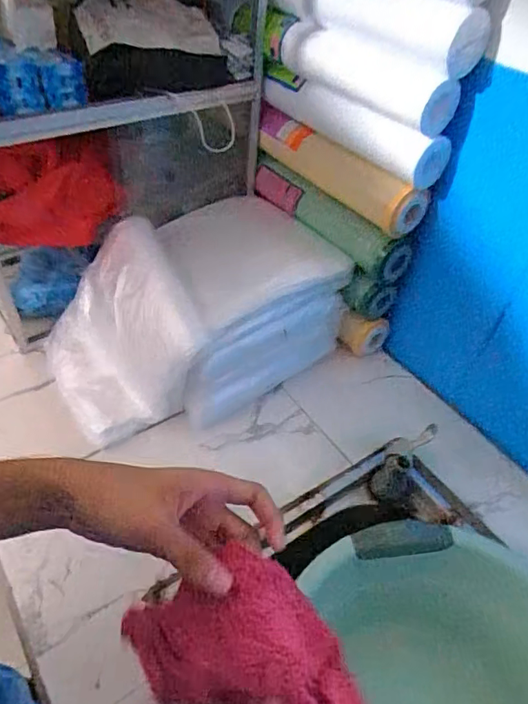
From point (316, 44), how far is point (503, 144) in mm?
274

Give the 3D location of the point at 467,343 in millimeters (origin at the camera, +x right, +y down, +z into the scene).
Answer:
(272, -11, 677)

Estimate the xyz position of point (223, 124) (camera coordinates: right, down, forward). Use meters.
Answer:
(-0.059, -0.330, 0.735)

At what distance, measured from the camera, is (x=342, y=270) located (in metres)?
0.678

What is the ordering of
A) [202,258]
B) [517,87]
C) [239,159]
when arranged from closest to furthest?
1. [517,87]
2. [202,258]
3. [239,159]

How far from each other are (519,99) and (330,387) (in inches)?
16.82

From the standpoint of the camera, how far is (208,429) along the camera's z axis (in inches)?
26.53

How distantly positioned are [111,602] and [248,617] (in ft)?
0.916

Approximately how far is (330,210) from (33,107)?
394mm

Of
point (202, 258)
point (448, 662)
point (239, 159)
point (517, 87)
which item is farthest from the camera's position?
point (239, 159)

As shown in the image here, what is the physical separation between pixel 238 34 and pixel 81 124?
0.235 m

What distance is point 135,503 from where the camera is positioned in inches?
12.73

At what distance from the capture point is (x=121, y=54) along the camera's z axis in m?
0.590

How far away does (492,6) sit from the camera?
1.592ft

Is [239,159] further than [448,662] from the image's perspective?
Yes

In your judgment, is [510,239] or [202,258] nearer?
[510,239]

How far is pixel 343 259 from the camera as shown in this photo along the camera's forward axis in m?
0.678

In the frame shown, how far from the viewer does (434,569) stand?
22.56 inches

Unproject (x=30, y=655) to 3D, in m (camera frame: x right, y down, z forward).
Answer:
(-0.220, 0.286, 0.477)

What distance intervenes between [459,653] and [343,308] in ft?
1.457

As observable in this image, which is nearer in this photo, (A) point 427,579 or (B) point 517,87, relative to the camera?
(B) point 517,87

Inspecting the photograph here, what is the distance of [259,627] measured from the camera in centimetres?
29.5

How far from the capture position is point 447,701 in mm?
545
